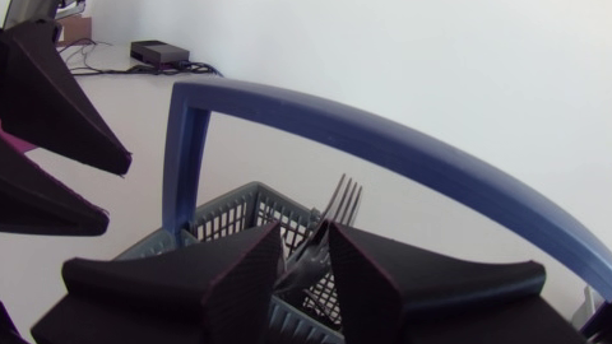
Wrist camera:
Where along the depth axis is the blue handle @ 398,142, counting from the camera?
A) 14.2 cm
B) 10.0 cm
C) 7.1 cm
C) 7.1 cm
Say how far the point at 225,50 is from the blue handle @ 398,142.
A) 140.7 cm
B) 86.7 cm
B) 86.7 cm
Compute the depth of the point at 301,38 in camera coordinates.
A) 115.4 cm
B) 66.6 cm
B) 66.6 cm
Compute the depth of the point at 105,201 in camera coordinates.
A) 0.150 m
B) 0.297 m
B) 0.297 m
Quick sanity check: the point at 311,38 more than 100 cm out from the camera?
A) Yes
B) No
B) No
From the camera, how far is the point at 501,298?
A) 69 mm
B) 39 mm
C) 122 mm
B) 39 mm
